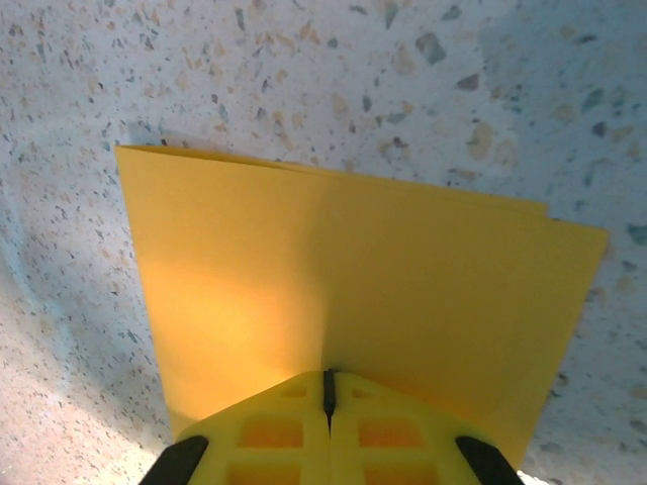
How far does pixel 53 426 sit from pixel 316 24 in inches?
9.47

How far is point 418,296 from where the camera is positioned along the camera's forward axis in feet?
0.24

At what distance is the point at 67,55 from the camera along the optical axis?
0.319 feet

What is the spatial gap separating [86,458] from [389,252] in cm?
21.3

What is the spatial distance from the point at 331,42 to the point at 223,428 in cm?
6.6

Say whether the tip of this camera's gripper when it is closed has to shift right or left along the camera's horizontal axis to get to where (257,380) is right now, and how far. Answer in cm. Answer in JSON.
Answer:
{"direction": "left", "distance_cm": 1.9}

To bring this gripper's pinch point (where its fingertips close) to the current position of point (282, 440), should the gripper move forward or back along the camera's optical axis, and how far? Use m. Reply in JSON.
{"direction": "back", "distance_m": 0.022}

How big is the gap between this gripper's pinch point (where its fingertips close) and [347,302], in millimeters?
26

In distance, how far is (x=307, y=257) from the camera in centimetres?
8.2

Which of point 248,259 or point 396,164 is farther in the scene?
point 248,259

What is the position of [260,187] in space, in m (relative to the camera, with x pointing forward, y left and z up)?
(0.081, 0.013, 0.012)

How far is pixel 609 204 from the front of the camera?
0.06 metres

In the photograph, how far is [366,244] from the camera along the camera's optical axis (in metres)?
0.07

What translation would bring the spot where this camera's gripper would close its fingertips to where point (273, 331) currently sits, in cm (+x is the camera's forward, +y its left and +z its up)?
(0.2, 1.4, 1.4)

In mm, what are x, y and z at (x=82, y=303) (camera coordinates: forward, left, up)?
(141, 87, -20)

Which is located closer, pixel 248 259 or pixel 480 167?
pixel 480 167

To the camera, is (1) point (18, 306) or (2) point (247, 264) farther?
(1) point (18, 306)

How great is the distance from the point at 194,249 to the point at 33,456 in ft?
0.81

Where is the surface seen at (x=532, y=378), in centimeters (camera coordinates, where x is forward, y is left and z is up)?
(6.9, -3.7, -2.3)

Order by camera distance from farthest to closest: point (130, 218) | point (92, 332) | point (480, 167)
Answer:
1. point (92, 332)
2. point (130, 218)
3. point (480, 167)

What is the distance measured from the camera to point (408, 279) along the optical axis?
73 millimetres

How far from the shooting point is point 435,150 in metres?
0.06

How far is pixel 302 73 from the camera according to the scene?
69 millimetres

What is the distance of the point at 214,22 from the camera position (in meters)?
0.07

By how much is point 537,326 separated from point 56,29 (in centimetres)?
12.5

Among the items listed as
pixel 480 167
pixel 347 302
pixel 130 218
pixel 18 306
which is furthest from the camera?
pixel 18 306
